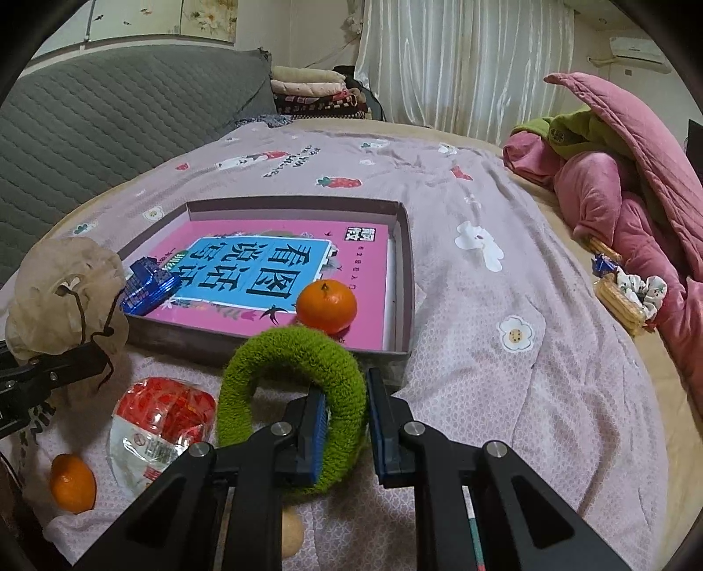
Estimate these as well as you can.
Is pixel column 267, row 216 set back farther from the camera than pixel column 218, row 370? Yes or no?
yes

Given 3 inches, is pixel column 507, row 370 nearer the camera than that? Yes or no?
no

Give the range difference of pixel column 455, row 114 relative to pixel column 412, row 168. Report lengths in inches. Roughly is fine. Tell me briefly.
By about 57 inches.

